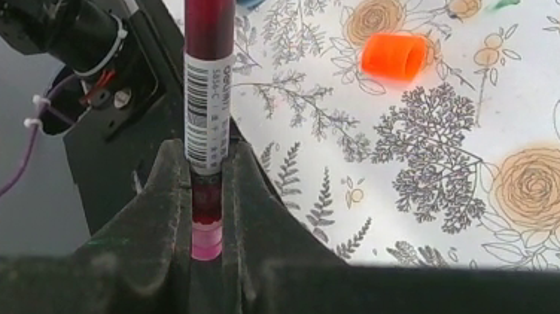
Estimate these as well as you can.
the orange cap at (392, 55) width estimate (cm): 3.5
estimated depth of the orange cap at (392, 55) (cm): 33.4
